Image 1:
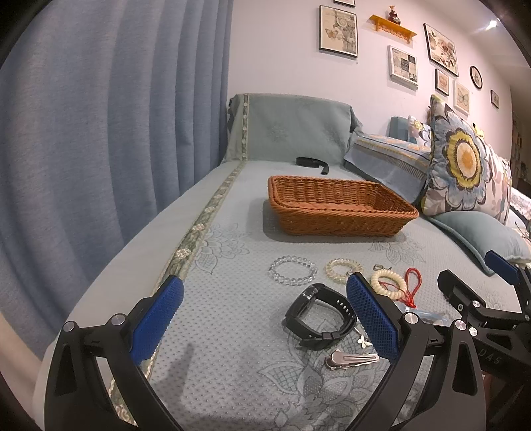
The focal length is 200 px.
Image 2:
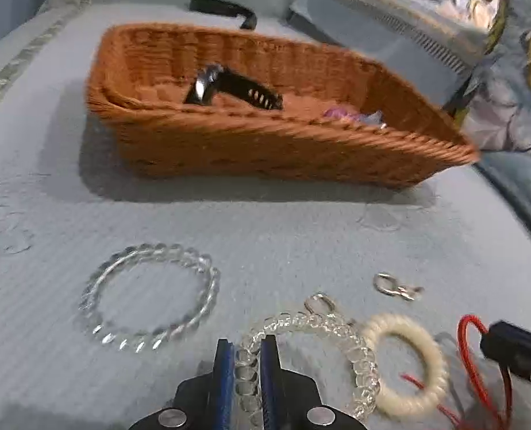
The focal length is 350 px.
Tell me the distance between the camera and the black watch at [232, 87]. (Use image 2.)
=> 9.7 in
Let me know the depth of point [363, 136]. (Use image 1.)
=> 41.4 in
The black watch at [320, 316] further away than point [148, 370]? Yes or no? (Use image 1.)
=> yes
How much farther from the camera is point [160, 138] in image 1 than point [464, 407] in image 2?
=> 15.9 in
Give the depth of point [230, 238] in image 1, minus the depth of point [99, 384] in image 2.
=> 8.8 in
